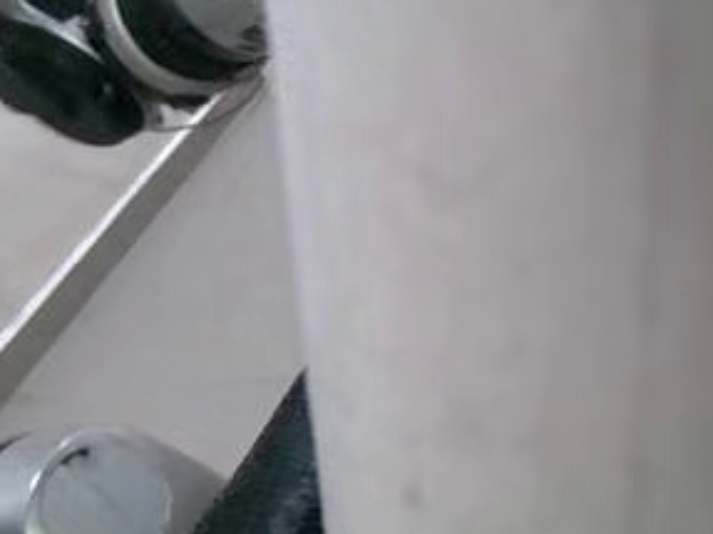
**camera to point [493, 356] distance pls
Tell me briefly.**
Around 5 centimeters.

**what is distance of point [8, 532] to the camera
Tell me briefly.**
Maybe 41 centimeters.

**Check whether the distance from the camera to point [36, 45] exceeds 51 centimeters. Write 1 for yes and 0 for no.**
0

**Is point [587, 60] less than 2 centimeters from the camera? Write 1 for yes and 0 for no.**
0

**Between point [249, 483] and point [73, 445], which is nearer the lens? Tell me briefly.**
Point [249, 483].

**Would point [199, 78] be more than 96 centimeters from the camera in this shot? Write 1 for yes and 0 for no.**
0

